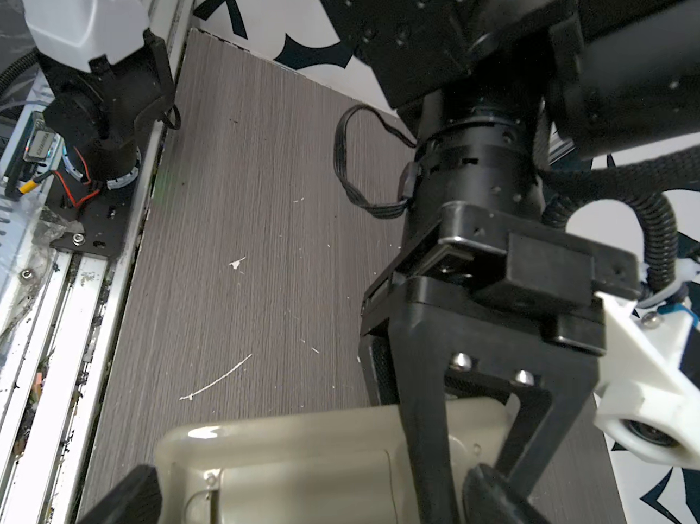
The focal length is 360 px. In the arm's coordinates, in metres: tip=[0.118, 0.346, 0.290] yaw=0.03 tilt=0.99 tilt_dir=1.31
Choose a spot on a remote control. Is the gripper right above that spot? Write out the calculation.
Remote control: at (296, 508)
Spot straight below the gripper: (277, 481)
Error right in the picture ≈ 0.007 m
Error up in the picture ≈ -0.007 m
Picture right, in the arm's axes = (cos(yaw), sin(yaw)) = (cos(0.03), sin(0.03)) = (1.000, 0.030)
Picture up, in the arm's axes = (-sin(yaw), cos(yaw)) = (-0.030, 1.000)
Move = error right × picture right + error up × picture up = 0.007 × (1.000, 0.030) + (-0.007) × (-0.030, 1.000) = (0.007, -0.007) m
New position = tip + move = (0.118, 0.346) + (0.007, -0.007) = (0.125, 0.339) m
Length of the move = √(0.007² + (-0.007)²) = 0.010 m
Lined up (within 0.02 m)? 0.010 < 0.02, so yes
